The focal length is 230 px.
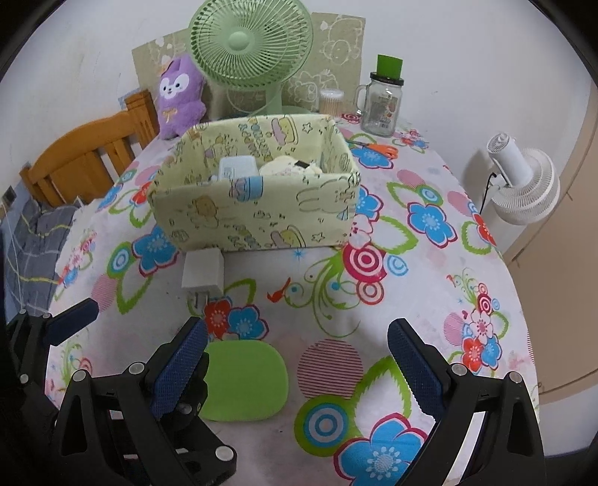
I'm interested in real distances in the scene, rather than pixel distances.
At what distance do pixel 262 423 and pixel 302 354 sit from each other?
0.238 feet

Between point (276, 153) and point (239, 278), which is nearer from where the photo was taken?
point (239, 278)

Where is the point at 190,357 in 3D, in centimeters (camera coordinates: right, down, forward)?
(-4.8, 4.6, 8.9)

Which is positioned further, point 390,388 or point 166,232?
point 166,232

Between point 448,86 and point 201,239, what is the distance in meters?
0.709

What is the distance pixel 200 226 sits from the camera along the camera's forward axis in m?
0.210

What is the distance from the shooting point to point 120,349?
18.2 centimetres

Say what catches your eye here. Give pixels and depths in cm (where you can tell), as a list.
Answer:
- purple plush toy (181, 97): 38.3 cm
- glass jar (382, 105)
- white block (238, 167): 24.2 cm
- green fan (251, 45)

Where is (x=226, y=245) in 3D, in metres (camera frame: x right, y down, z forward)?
(-0.075, -0.011, 0.237)

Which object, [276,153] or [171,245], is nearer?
[171,245]

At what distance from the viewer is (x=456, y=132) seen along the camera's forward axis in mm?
514

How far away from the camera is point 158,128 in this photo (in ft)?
1.630

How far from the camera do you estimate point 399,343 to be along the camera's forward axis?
96mm

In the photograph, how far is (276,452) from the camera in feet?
0.451

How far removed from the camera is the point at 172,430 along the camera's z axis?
6.2 cm

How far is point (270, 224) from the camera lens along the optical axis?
0.698 ft

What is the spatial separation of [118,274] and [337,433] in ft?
1.016

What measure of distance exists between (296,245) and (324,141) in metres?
0.150
